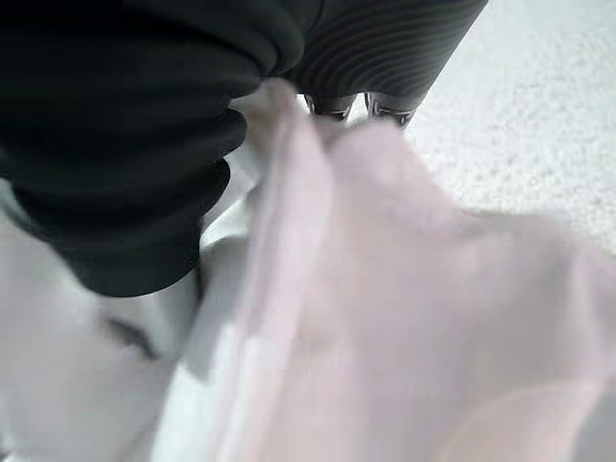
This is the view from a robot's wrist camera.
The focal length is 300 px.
- depth reading for point 421,401: 126 millimetres
- point 48,391 depth: 130 millimetres
- point 316,398 range from camera: 115 millimetres
- larger camera distance point 532,367 or point 266,419: Point 532,367
- point 75,220–point 421,401 distance: 136 millimetres
- nearest to cam (point 339,435|point 75,220): Point 75,220
